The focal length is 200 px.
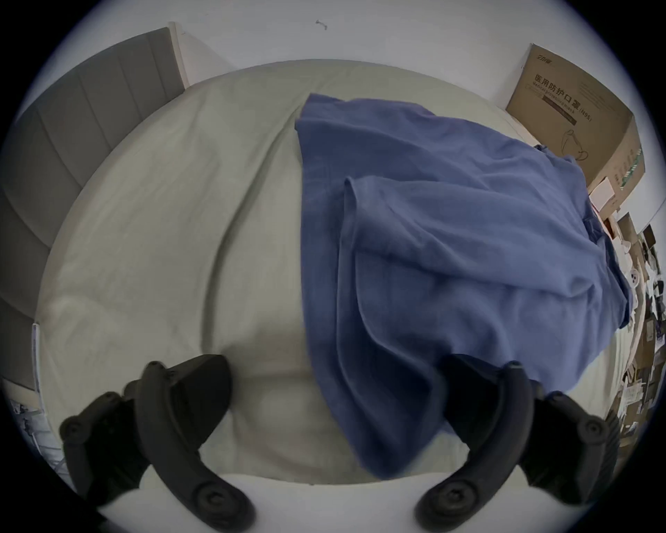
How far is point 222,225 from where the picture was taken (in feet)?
0.347

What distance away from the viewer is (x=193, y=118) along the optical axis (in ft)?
0.654

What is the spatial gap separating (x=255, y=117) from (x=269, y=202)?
0.156m

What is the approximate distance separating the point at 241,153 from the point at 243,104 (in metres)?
0.173

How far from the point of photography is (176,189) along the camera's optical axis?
4.58 inches

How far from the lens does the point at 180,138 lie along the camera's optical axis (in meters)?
0.162

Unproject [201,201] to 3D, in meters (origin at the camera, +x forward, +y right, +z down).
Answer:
(0.111, -0.090, -0.045)

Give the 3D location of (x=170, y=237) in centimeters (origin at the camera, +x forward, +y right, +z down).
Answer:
(10.1, -10.8, -2.0)

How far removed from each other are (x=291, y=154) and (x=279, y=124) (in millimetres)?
73

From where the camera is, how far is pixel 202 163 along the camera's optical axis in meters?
0.131

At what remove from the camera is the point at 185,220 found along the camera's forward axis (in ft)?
0.348

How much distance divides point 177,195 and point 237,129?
104mm

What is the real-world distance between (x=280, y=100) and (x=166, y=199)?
219 millimetres

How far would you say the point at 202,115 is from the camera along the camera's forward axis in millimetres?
201

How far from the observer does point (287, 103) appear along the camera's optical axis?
20.0cm

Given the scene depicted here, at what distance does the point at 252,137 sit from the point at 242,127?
3.8cm

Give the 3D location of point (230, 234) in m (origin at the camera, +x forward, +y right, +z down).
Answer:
(0.107, -0.061, -0.019)

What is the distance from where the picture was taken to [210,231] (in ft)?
0.342
